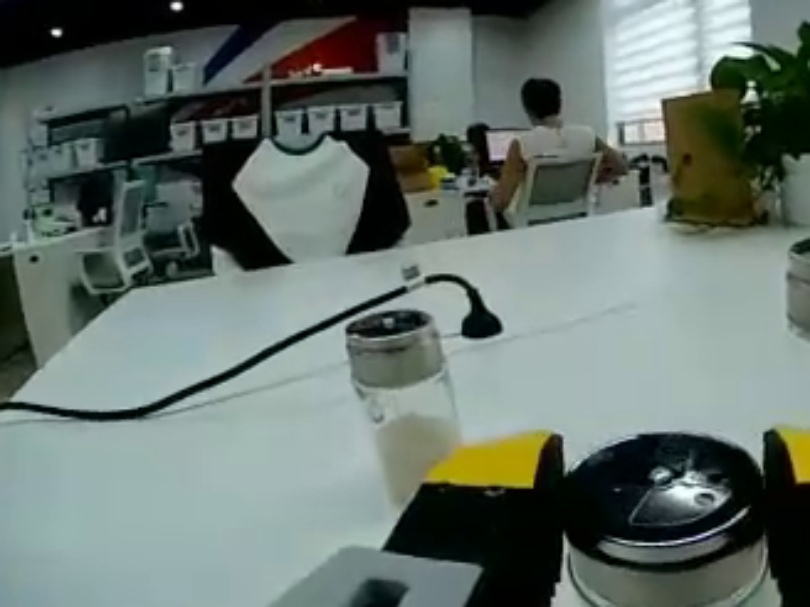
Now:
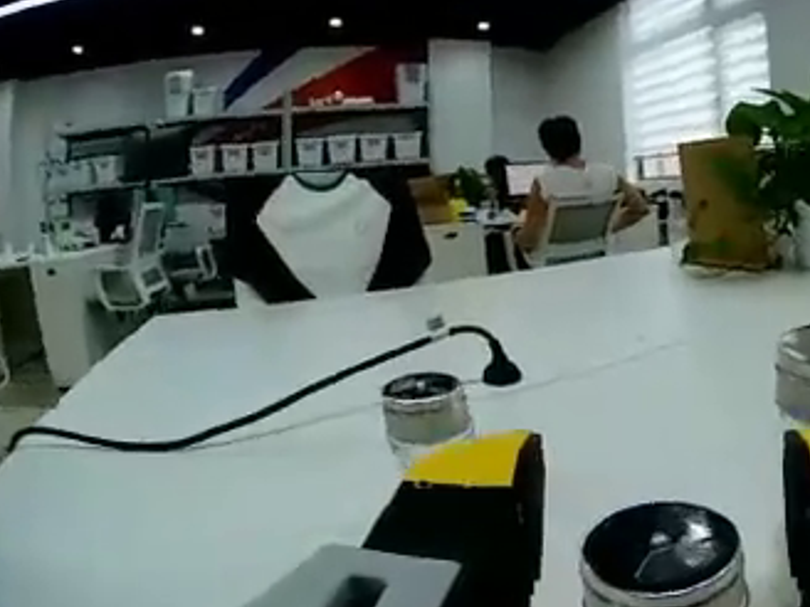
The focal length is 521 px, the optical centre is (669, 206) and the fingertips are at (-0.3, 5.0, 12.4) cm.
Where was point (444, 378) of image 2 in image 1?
[414, 314]
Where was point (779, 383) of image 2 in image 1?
[790, 294]
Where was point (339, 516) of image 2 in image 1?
[318, 479]
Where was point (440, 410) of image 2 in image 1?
[409, 348]
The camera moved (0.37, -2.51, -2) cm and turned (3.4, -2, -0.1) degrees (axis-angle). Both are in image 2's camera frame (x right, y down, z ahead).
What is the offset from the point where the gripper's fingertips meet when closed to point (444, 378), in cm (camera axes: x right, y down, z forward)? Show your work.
Same point in image 1: (414, 314)
Lens distortion: too large to triangulate
Depth ≈ 23.7 cm
Right of the camera ≈ -11.4 cm
Down from the camera ≈ 8.8 cm
From the fingertips = (right, down, depth) − fingertips = (-11.4, 8.8, 23.7) − (-0.3, 5.0, 12.4) = (-11.1, 3.8, 11.3) cm
Between the fingers? no
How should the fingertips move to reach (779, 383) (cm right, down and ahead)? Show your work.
Same point in image 1: (790, 294)
Lens distortion: too large to triangulate
Depth ≈ 17.5 cm
Right of the camera ≈ 3.9 cm
Down from the camera ≈ 6.3 cm
From the fingertips = (right, down, depth) − fingertips = (3.9, 6.3, 17.5) − (-0.3, 5.0, 12.4) = (4.2, 1.3, 5.1) cm
Between the fingers? no
